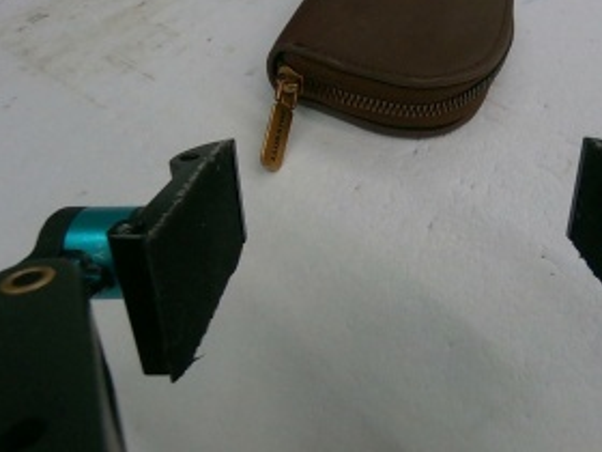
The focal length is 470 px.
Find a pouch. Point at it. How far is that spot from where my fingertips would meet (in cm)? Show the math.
Where the fingertips would meet: at (406, 220), depth ≈ 11.2 cm
Pouch: at (403, 26), depth ≈ 17.5 cm
Forward = object depth − fingertip depth = 17.5 − 11.2 = 6.3 cm
Right of the fingertips ≈ 0.4 cm
Down from the fingertips ≈ -6.9 cm
Straight-line distance = √(forward² + right² + down²) = √(6.3² + 0.4² + (-6.9)²) = 9.4 cm
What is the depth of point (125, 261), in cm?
6.7
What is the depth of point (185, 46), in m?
0.207
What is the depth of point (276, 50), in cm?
17.0
